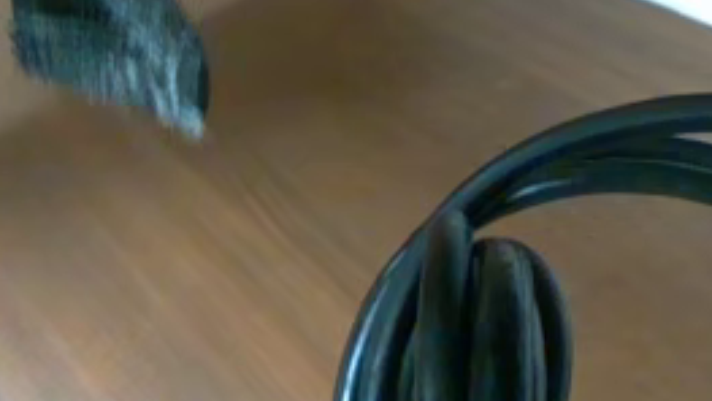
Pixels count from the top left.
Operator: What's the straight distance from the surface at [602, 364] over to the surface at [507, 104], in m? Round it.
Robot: Estimated: 0.29m.
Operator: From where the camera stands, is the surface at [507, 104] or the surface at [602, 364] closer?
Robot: That's the surface at [602, 364].
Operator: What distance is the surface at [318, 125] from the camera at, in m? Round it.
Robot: Roughly 0.82m.
